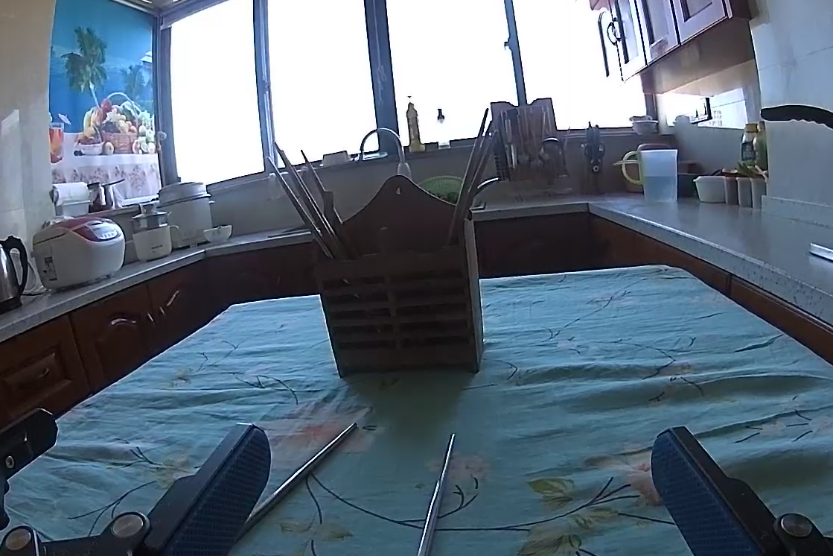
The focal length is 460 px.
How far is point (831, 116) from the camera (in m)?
0.435
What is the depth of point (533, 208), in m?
1.410
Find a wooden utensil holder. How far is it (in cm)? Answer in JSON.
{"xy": [404, 302], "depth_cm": 39.4}
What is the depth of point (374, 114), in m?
2.336
